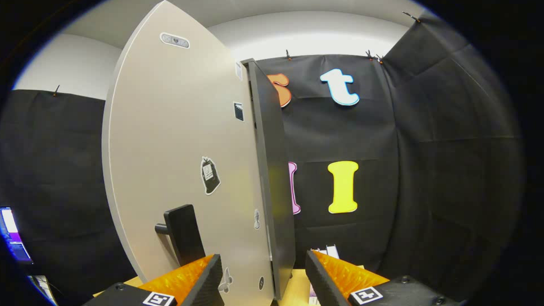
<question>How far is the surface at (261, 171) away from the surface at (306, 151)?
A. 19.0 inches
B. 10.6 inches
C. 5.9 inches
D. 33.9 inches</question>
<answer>A</answer>
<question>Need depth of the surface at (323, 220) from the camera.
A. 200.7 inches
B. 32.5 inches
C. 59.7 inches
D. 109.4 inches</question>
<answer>B</answer>
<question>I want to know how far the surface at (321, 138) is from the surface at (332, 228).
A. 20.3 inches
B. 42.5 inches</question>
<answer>A</answer>
